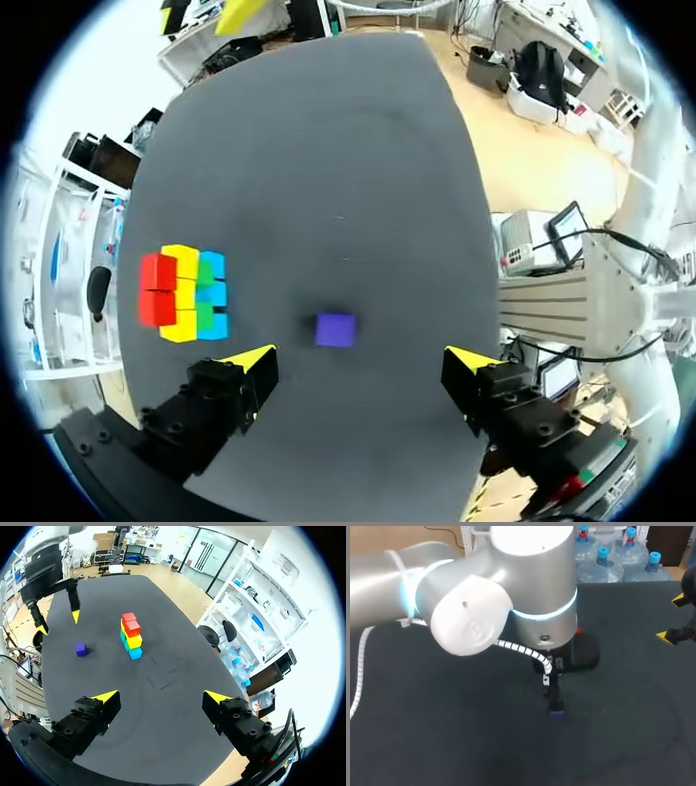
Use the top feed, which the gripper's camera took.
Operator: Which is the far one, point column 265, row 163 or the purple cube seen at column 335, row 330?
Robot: Point column 265, row 163.
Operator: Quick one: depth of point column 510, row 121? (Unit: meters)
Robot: 1.03 m.
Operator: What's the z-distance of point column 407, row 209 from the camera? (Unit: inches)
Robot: 9 in.
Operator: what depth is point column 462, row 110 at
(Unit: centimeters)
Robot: 106 cm.
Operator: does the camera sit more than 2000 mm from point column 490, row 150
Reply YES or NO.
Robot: NO.
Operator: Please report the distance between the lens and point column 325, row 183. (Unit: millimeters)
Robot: 254 mm.
